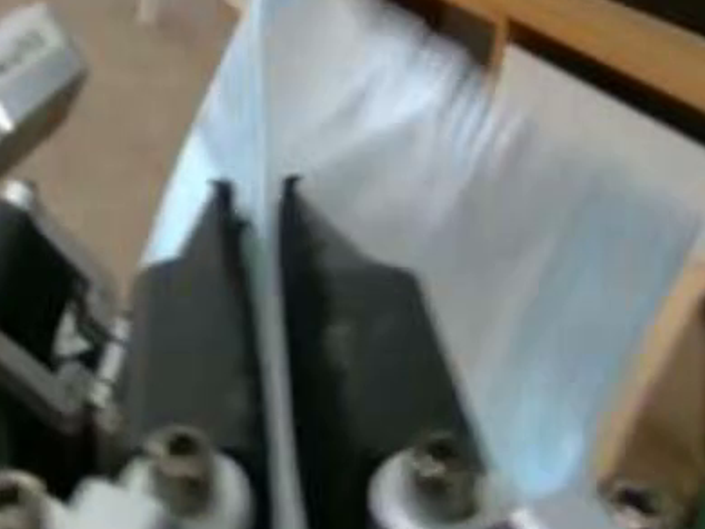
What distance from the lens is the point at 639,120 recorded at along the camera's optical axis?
4.130 feet

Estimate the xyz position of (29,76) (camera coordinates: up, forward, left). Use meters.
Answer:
(0.046, 0.271, 0.104)

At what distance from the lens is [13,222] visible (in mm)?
231

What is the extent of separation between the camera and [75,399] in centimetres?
24.3

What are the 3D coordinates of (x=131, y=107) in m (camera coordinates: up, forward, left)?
(0.278, 2.012, 0.522)

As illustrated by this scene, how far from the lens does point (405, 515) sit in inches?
3.52

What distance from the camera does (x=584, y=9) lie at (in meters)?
1.514

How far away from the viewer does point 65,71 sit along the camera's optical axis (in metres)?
0.280

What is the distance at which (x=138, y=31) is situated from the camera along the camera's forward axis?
2582 mm

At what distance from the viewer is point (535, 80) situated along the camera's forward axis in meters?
1.415

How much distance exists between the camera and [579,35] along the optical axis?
134.5 cm

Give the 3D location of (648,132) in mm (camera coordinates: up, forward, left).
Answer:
(131, 1244, -378)
